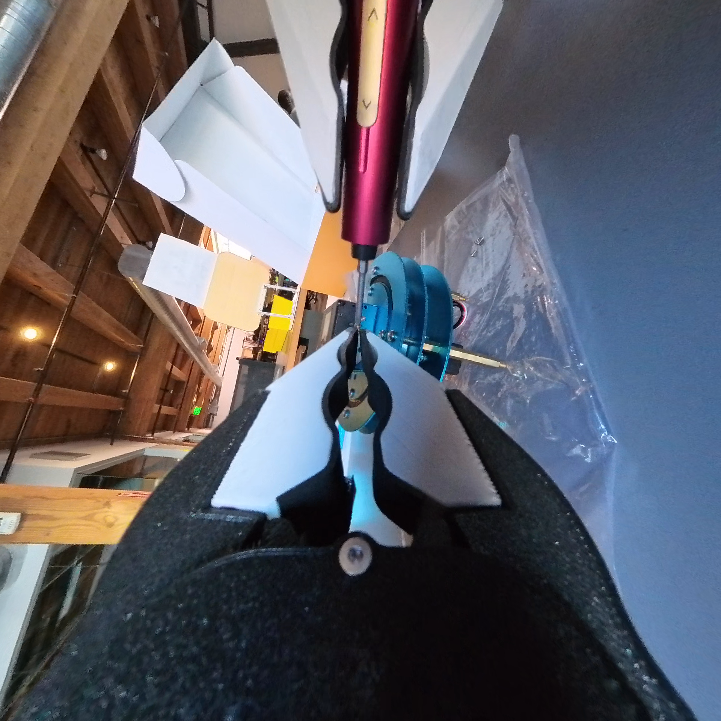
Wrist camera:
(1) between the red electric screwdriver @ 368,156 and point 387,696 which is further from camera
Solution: the red electric screwdriver @ 368,156
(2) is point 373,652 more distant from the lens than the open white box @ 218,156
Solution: no
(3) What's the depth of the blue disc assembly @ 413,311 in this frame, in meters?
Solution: 0.161 m
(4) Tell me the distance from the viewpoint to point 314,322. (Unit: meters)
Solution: 1.425 m
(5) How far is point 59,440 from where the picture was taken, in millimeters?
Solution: 4626 mm
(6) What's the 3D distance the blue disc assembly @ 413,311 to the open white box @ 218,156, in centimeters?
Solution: 59.3 cm
